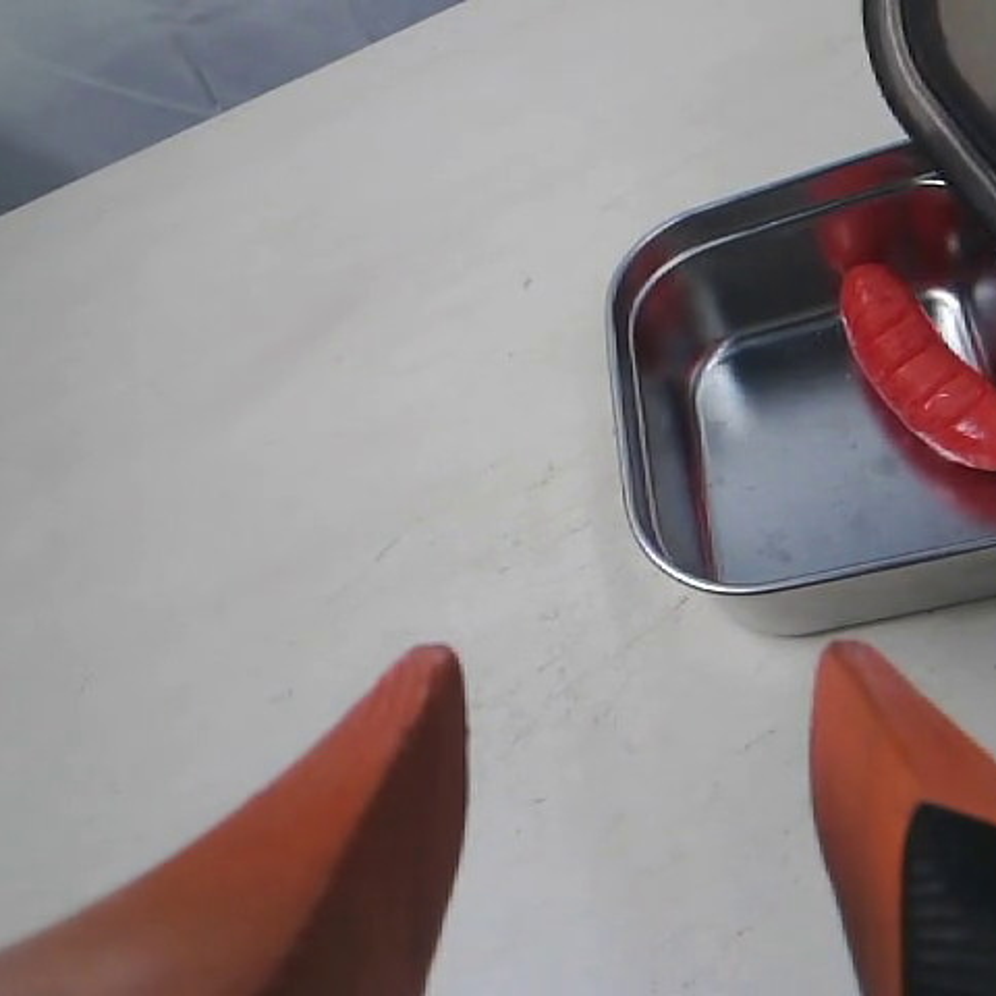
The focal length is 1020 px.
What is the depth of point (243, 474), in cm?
45.2
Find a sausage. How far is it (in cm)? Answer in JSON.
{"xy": [934, 370], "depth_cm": 33.4}
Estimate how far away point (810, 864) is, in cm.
29.7
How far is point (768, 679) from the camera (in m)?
0.33
